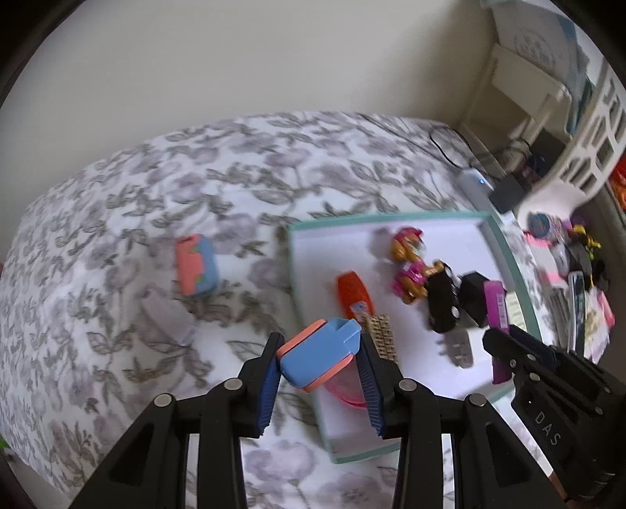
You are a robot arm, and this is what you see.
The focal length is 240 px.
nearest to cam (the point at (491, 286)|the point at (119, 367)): The point at (491, 286).
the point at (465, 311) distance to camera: 243 mm.
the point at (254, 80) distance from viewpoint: 334 mm.
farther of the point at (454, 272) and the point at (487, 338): The point at (454, 272).
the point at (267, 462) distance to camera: 169 mm.
